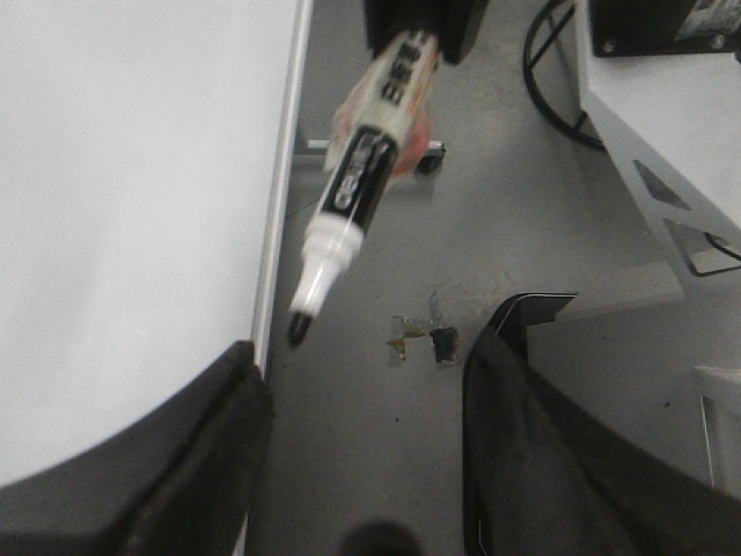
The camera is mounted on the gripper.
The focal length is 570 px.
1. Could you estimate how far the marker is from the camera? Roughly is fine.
Around 16 cm.
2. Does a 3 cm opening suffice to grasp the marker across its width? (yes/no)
Yes.
